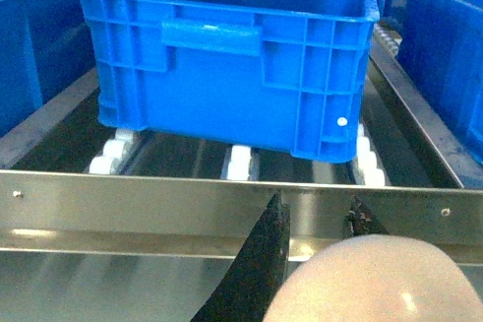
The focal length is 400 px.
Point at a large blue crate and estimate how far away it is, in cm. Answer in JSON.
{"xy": [272, 37], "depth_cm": 37.9}
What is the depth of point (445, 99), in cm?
54.6
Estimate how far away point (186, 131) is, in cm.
45.7
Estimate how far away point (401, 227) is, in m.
0.384
